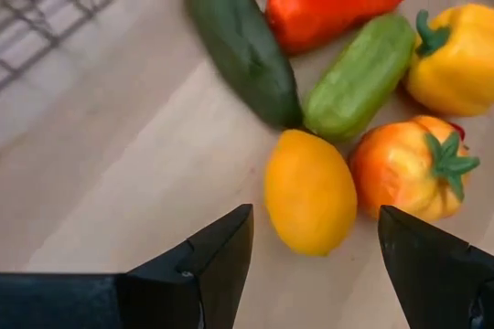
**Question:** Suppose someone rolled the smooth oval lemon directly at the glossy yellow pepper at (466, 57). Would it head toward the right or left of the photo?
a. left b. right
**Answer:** b. right

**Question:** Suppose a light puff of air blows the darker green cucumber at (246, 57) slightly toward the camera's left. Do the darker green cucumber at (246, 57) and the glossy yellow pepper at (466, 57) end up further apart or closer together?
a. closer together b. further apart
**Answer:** b. further apart

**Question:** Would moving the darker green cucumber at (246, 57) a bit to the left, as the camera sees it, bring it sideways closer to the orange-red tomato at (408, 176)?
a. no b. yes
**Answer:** a. no

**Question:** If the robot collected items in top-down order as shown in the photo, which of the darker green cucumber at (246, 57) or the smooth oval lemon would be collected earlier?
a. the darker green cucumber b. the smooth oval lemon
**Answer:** a. the darker green cucumber

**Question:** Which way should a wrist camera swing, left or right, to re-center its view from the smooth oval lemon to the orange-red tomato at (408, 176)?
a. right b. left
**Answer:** a. right

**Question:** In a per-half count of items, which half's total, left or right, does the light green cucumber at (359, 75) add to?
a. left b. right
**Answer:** b. right

